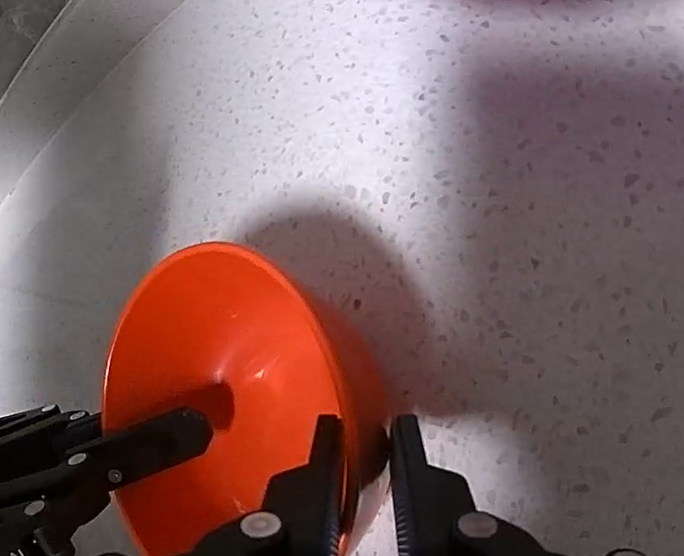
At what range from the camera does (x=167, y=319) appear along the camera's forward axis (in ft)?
0.539

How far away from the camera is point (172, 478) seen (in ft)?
0.558

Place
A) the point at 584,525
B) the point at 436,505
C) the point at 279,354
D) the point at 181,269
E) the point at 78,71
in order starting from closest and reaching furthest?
the point at 436,505 → the point at 584,525 → the point at 181,269 → the point at 279,354 → the point at 78,71

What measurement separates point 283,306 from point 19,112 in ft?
1.077

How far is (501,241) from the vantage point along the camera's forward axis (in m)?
0.140

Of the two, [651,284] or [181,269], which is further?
[181,269]

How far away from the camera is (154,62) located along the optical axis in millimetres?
274

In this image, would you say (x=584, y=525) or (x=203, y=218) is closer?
(x=584, y=525)

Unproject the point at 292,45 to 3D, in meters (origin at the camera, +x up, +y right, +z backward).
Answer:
(0.103, -0.023, -0.203)

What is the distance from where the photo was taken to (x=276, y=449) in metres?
0.167

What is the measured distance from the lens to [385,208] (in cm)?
16.5

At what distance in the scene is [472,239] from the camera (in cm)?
14.5

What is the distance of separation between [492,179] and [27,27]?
327 millimetres

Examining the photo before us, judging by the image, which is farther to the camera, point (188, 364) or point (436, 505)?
point (188, 364)

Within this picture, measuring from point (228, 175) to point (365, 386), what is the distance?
0.130 metres

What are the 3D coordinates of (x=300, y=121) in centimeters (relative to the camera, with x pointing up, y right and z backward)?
(6.3, -1.7, -19.3)

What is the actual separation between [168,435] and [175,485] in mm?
26

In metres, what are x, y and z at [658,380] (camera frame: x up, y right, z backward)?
(-0.026, 0.082, -0.108)

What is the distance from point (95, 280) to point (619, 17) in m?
0.295

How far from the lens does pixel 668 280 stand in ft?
0.361

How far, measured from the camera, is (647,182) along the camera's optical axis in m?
0.116

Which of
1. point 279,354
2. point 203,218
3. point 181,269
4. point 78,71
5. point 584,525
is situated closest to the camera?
point 584,525

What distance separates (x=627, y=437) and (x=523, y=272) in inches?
2.17
